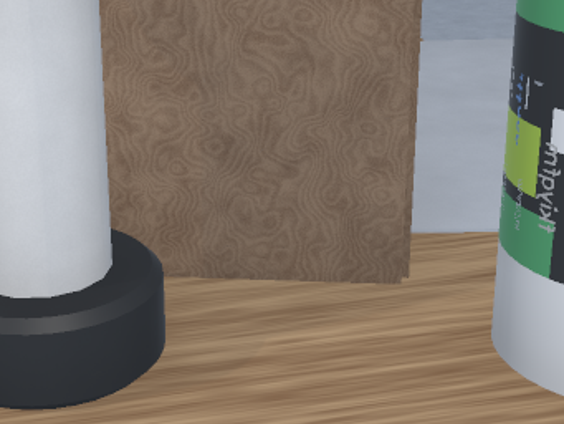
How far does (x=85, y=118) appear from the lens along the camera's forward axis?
367 mm

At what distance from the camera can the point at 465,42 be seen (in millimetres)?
838

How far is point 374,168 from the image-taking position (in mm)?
454

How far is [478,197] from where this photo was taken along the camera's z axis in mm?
558

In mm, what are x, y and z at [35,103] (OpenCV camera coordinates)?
(-79, -35, 352)

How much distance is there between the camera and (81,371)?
37.3 cm

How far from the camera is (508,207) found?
403 mm

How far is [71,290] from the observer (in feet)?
1.255

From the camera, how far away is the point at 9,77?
0.348 meters

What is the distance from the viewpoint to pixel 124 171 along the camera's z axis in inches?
18.02
